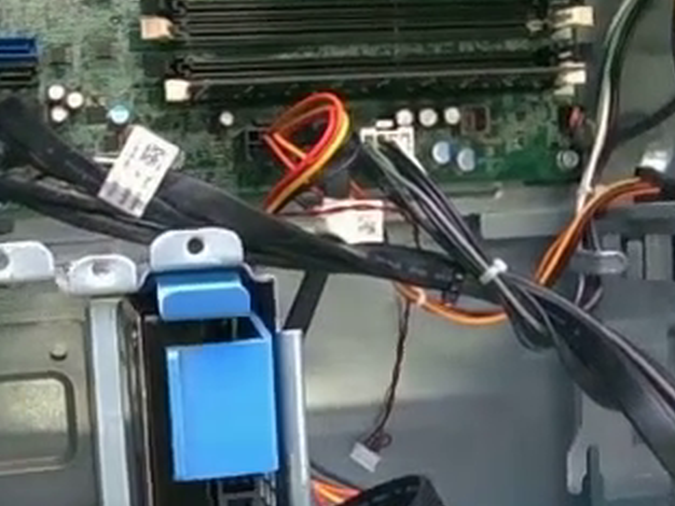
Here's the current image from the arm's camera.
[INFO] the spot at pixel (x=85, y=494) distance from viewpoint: 30.0 centimetres.
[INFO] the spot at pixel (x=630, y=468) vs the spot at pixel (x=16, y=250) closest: The spot at pixel (x=16, y=250).
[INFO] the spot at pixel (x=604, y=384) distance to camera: 25.0 centimetres.
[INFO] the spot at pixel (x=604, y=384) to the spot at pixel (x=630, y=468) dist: 6.6 centimetres.
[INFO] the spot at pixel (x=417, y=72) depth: 29.2 centimetres.
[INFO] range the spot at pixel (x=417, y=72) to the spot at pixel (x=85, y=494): 18.8 centimetres.
